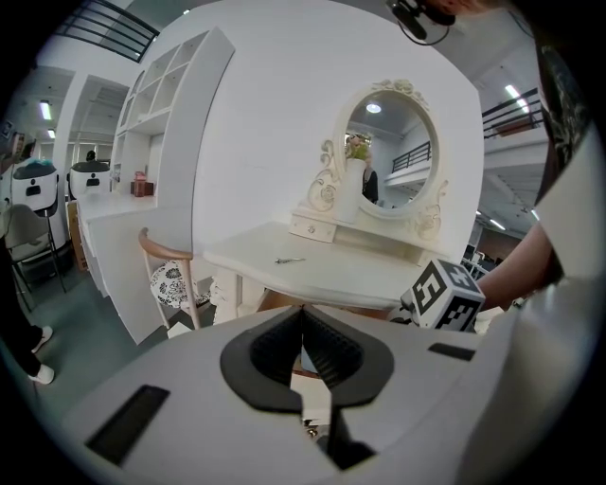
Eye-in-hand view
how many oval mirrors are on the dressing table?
just one
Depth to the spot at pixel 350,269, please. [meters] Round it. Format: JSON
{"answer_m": 0.36}
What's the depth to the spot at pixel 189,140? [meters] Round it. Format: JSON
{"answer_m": 0.59}
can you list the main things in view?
there's a white vanity with a mirror, a white vase with flowers, a wooden-backed chair, a white shelf unit, a black gripper and a cube with black and white markers.
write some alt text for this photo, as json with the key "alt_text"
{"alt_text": "fisheye view over a black gripper facing a white vanity table with an ornate mirror"}
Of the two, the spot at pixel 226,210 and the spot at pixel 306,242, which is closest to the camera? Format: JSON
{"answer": "spot at pixel 306,242"}
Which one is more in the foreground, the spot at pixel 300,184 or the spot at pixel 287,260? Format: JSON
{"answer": "spot at pixel 287,260"}
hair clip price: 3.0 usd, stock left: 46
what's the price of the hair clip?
3.0 usd
